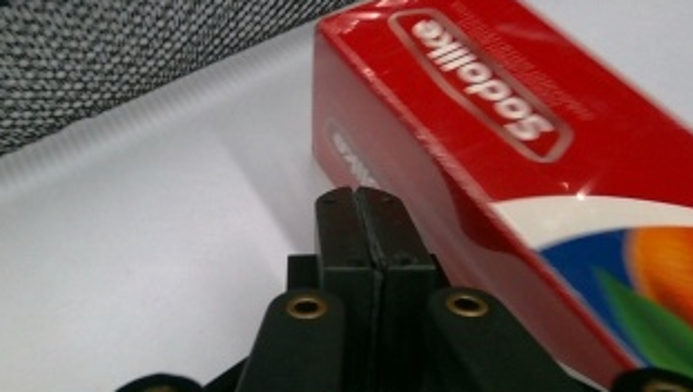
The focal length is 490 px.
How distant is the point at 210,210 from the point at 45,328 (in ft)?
0.18

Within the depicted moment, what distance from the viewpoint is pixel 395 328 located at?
0.257 feet

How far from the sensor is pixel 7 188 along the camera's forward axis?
0.492ft

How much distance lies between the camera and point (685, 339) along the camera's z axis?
0.278ft

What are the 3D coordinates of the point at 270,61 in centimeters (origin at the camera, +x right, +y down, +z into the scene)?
(-3.0, -5.3, 18.7)

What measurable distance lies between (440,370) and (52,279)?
0.12 meters

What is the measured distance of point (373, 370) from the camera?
0.08 meters

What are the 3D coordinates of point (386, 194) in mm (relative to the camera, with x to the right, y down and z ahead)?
(8, 0, 102)

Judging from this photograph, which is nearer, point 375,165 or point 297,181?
point 375,165

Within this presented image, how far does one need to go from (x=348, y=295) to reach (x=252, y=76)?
5.00 inches

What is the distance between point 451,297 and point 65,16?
12.4cm

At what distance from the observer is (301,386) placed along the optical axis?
55mm

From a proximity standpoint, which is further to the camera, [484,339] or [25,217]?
[25,217]

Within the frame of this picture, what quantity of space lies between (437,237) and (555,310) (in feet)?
0.09

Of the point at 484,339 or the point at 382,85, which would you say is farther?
the point at 382,85

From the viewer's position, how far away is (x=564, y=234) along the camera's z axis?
104mm

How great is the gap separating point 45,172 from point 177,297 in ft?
0.22

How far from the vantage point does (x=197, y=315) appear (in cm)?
13.4

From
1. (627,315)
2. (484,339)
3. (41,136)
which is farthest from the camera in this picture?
(41,136)

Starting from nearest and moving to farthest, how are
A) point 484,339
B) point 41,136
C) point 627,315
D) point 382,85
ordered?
point 484,339 < point 627,315 < point 382,85 < point 41,136

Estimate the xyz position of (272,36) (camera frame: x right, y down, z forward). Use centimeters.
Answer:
(-2.9, -6.3, 18.9)

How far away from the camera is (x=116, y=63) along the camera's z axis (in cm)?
15.1

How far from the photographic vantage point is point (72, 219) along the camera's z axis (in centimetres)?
14.6
